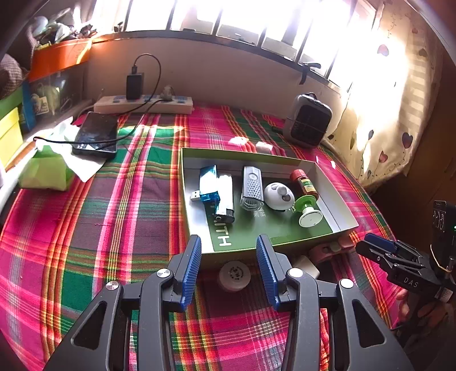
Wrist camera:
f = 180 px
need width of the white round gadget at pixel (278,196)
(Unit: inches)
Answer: approx. 1.7 inches
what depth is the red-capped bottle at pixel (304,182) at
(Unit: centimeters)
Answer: approx. 24.7 centimeters
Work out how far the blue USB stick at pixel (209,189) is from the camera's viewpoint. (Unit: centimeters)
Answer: approx. 20.0 centimeters
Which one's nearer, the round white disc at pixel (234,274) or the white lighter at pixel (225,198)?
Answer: the round white disc
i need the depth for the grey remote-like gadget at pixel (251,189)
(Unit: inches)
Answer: approx. 8.5 inches
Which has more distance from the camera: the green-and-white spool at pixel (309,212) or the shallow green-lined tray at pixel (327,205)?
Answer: the shallow green-lined tray
